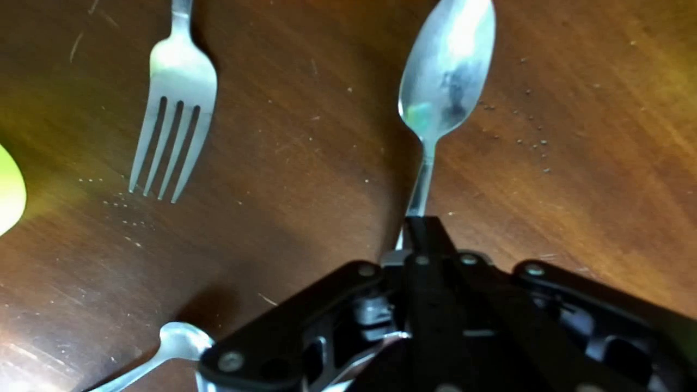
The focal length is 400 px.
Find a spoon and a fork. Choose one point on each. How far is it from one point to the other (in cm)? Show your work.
Spoon: at (446, 69), depth ≈ 15.0 cm
Fork: at (182, 71), depth ≈ 16.2 cm
Gap in the image plane ≈ 10.4 cm
Depth gap = 16.2 - 15.0 = 1.2 cm
Straight-line distance = √(gap in the image plane² + depth gap²) = √(10.4² + 1.2²) = 10.5 cm
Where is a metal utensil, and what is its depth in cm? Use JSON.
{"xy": [185, 341], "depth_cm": 21.4}
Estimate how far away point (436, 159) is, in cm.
17.3
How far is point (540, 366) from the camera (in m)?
0.08
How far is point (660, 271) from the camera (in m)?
0.19
